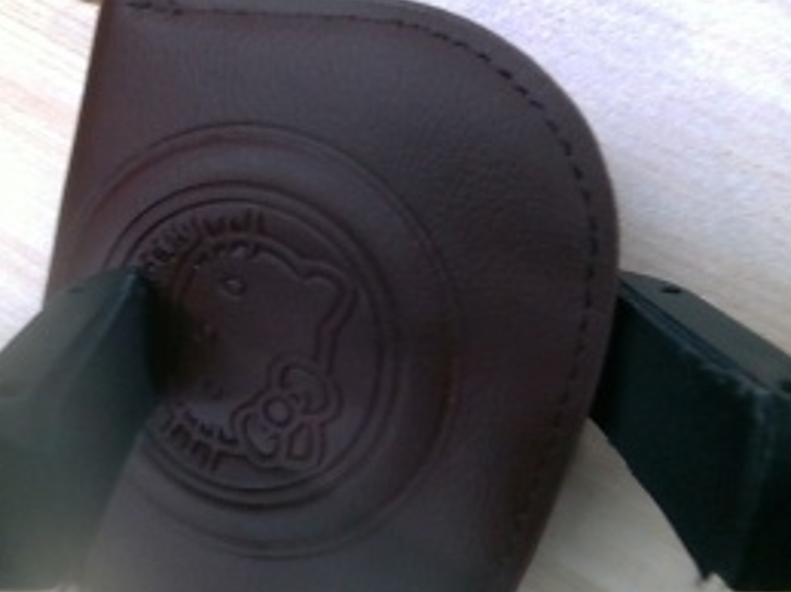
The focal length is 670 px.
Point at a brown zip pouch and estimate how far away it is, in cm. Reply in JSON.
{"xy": [337, 172], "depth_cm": 8.8}
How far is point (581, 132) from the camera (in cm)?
8.0
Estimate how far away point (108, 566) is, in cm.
9.4
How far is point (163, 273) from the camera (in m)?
0.087
